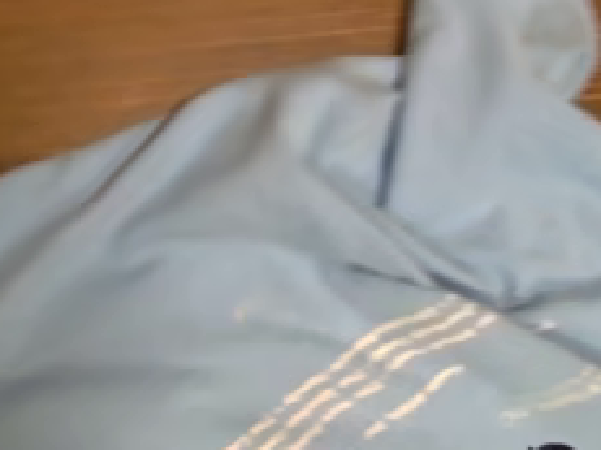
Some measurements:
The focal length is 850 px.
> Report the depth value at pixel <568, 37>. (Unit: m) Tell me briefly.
0.429 m or so.
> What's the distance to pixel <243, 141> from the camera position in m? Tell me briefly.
0.381 m.
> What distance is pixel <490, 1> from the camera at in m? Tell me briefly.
Looks like 0.418 m.
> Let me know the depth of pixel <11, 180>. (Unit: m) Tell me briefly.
Close to 0.352 m.
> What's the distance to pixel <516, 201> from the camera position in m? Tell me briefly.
Approximately 0.414 m.
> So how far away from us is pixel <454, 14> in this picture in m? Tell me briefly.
Roughly 0.412 m.
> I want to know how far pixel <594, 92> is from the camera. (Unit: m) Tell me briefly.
Somewhere near 0.431 m.
